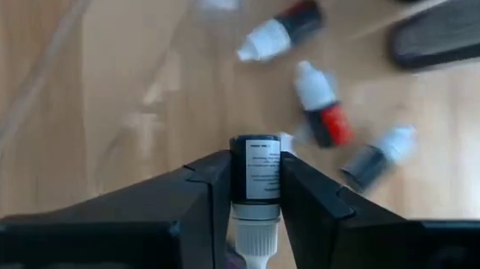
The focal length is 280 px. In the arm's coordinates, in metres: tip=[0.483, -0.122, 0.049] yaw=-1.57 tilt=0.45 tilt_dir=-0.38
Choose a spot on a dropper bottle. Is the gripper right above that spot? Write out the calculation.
Dropper bottle: pixel (281, 28)
Spot straight below the gripper: (257, 162)
Offset right in the image ~ 0.023 m
Offset up in the image ~ 0.067 m
Image right, in the arm's axes = (cos(yaw), sin(yaw)) = (cos(-1.57), sin(-1.57)) = (0.001, -1.000)
Image up, in the arm's axes = (-sin(yaw), cos(yaw)) = (1.000, 0.001)
Move = offset right * image right + offset up * image up = 0.023 * (0.001, -1.000) + 0.067 * (1.000, 0.001) = (0.067, -0.023) m
Target = tip + move = (0.483, -0.122) + (0.067, -0.023) = (0.550, -0.145) m
Length of the move = sqrt(0.067**2 + (-0.023)**2) = 0.071 m
Lined up (within 0.02 m)? 0.071 >= 0.02, so no
